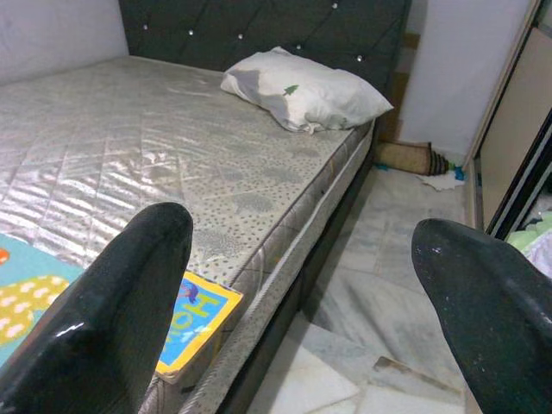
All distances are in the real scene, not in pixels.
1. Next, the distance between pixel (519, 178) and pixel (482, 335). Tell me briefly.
Roughly 113.6 cm in a straight line.
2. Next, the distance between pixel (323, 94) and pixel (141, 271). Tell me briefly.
Roughly 113.7 cm in a straight line.
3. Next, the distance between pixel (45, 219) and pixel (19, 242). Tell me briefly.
Roughly 7.2 cm in a straight line.
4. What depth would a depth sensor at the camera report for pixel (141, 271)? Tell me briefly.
Looks like 6.9 cm.
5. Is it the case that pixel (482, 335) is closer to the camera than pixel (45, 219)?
Yep.
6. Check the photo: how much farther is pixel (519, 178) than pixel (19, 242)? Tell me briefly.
By about 34.8 cm.
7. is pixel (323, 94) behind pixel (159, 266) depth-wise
Yep.
